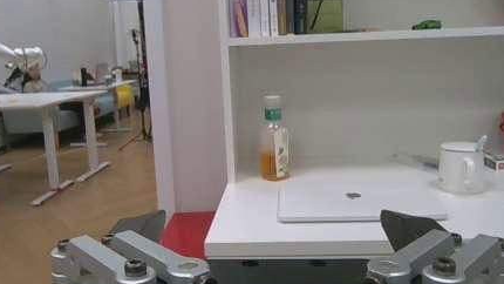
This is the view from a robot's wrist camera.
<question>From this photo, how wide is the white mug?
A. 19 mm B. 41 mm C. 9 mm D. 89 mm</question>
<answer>D</answer>
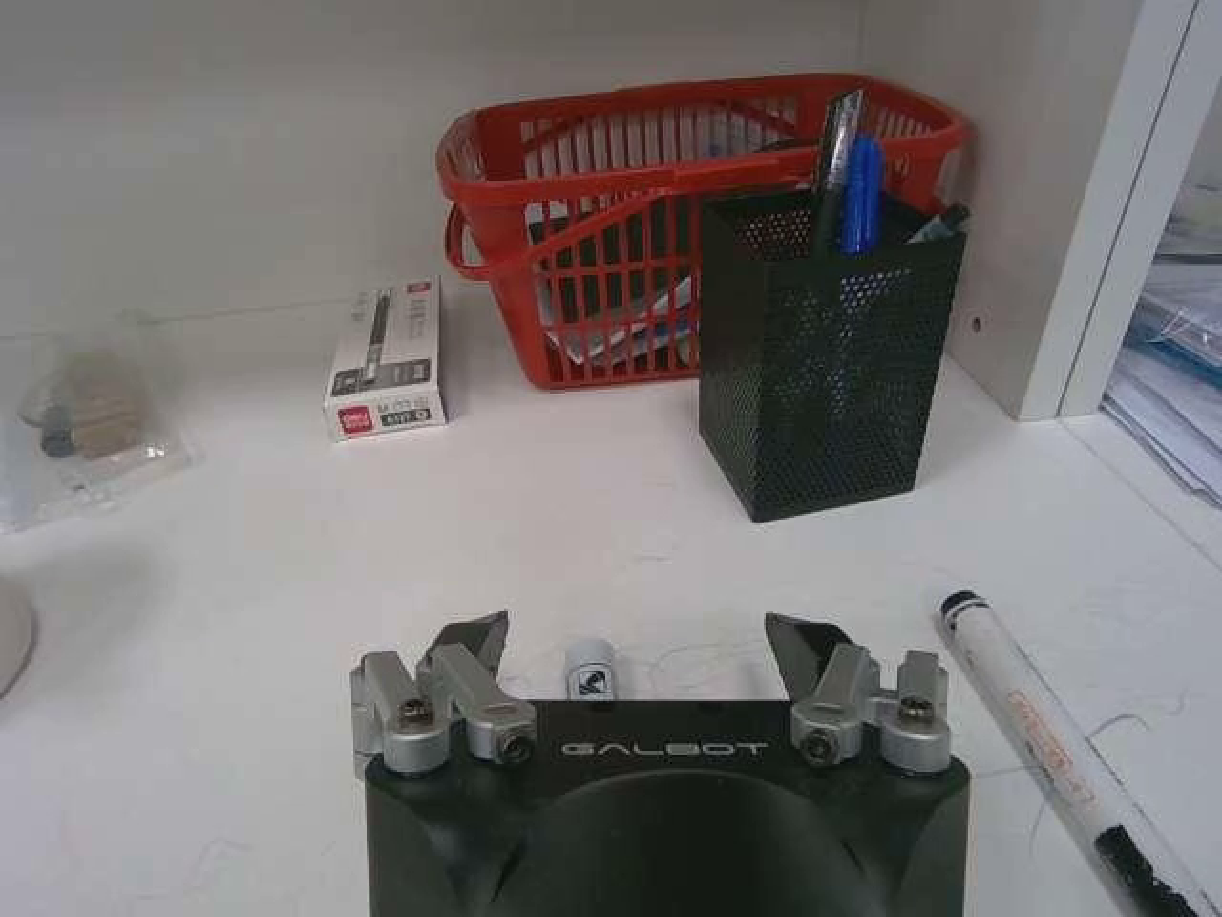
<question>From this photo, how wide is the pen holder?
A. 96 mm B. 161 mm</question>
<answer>A</answer>
